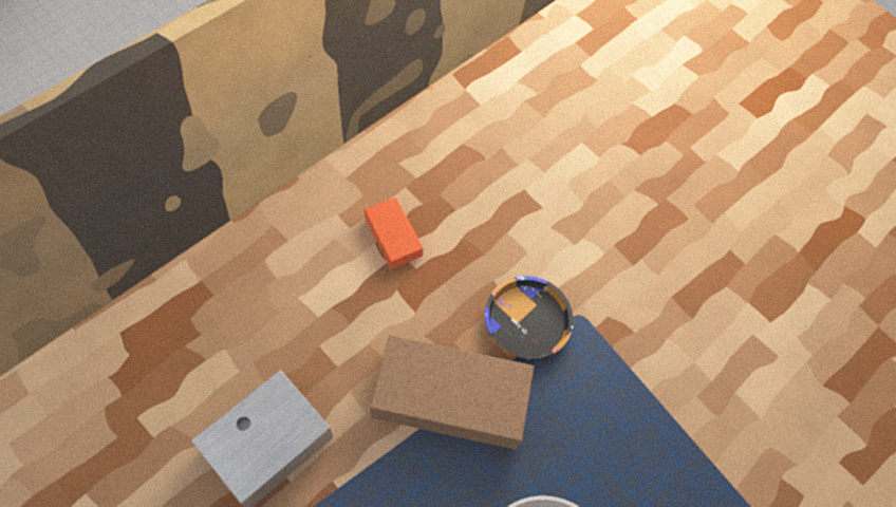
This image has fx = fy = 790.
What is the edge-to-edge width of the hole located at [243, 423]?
0.012 meters
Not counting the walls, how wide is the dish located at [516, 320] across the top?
0.073 meters
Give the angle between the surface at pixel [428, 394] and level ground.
0 degrees
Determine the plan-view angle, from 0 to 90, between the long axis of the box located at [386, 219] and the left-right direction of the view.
63 degrees
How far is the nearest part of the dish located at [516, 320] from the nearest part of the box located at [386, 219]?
0.076 meters
